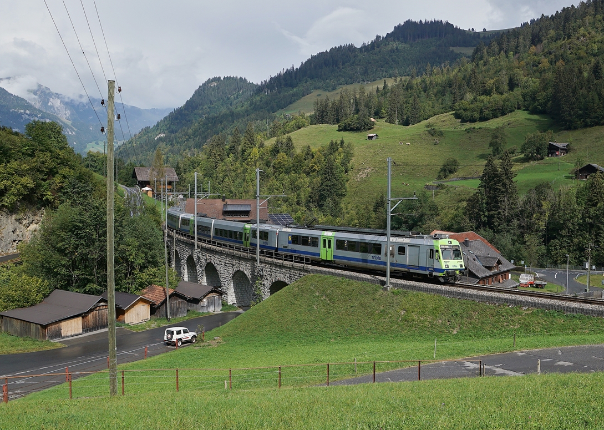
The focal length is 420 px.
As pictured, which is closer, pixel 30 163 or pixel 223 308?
pixel 223 308

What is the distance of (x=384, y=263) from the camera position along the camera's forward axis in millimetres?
29916

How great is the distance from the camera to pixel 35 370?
85.9 ft

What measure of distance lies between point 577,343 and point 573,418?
35.9ft

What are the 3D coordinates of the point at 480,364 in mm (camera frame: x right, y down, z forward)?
(6052, 5076, 14551)

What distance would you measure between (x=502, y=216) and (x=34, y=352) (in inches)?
2713

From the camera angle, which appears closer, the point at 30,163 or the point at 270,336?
the point at 270,336

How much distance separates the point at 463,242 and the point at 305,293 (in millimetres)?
28892

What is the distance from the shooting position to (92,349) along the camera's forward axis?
1246 inches

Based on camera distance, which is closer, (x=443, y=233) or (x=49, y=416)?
(x=49, y=416)

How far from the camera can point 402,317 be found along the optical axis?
80.5ft

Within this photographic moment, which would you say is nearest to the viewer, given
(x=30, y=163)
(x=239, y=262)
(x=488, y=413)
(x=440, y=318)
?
(x=488, y=413)

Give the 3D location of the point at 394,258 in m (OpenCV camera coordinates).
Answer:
(6.34, 3.02, 29.30)

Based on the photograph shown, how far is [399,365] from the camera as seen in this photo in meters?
17.1

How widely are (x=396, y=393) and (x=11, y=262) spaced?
2055 inches

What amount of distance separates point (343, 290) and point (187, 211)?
45761 millimetres

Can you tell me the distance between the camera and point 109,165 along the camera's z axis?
44.9ft

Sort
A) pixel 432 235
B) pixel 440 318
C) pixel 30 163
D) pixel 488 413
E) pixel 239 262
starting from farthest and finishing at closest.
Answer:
pixel 30 163 → pixel 239 262 → pixel 432 235 → pixel 440 318 → pixel 488 413

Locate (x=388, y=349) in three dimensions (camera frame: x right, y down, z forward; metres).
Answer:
(4.09, 6.38, 20.16)

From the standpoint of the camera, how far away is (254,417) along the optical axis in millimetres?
9824

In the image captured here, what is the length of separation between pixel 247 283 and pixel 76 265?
18313 mm

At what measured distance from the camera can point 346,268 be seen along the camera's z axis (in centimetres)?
3456

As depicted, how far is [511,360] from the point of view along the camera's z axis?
16493 millimetres
